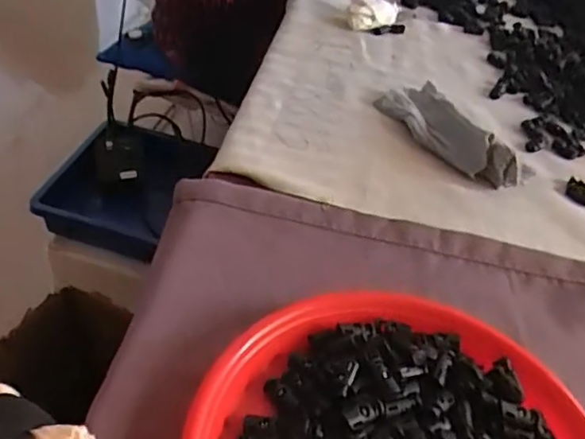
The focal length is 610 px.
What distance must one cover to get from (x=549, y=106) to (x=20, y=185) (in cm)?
157.5

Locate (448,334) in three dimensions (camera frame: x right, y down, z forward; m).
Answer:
(0.111, 0.082, 0.440)

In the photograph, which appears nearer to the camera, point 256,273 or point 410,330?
point 410,330

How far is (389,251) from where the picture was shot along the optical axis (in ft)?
1.713

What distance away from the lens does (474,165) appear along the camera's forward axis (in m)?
0.603

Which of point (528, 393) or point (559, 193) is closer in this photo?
point (528, 393)

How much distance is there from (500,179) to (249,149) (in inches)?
9.65

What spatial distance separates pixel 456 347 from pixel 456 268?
0.330 ft

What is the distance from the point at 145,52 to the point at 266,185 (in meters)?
0.704

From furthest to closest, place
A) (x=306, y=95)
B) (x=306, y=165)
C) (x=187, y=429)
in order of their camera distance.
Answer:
1. (x=306, y=95)
2. (x=306, y=165)
3. (x=187, y=429)

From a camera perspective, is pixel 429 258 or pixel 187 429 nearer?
pixel 187 429

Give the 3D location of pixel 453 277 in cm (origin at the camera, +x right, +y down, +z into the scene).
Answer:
(13.4, 4.8, 51.6)

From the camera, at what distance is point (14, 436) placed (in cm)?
22.9

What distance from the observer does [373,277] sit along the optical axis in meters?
0.510

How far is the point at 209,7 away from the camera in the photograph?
103.5 centimetres

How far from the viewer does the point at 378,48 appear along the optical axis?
2.635ft

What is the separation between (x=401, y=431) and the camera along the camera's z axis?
379 mm

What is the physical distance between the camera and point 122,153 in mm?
1006

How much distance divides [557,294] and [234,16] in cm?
75.3

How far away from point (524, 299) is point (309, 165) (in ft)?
0.744

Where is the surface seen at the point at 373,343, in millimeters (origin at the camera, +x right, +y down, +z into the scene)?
(56, 85, 420)

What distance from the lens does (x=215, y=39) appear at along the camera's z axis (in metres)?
1.092

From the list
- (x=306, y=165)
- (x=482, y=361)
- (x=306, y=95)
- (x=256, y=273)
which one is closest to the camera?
(x=482, y=361)
